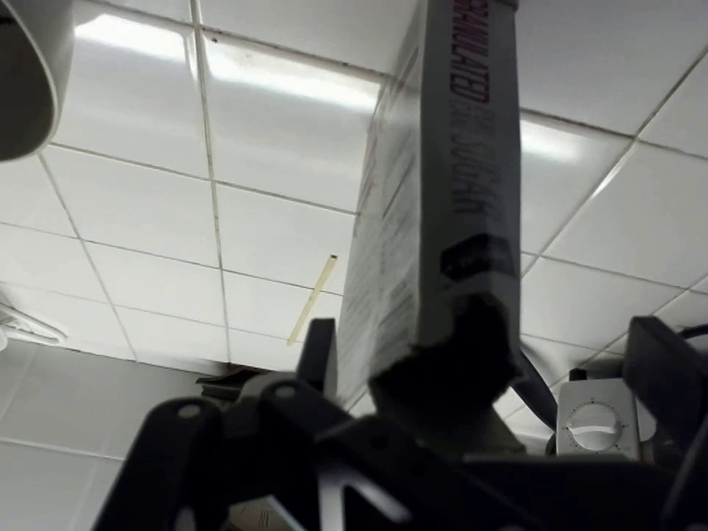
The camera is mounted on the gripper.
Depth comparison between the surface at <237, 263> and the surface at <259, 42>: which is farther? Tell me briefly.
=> The surface at <237, 263>, I'd say.
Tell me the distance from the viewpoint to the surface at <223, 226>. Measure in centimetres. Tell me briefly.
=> Estimated at 39.1 cm.
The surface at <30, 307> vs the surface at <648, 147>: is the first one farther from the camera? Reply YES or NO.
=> YES
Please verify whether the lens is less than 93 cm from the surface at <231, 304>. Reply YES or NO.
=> YES
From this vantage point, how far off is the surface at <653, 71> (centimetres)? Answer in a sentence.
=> It's 23.3 cm away.
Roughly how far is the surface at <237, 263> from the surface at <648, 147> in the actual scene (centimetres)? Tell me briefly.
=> Estimated: 29.8 cm.
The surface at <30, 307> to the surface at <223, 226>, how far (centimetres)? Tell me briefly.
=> 30.8 cm or so.
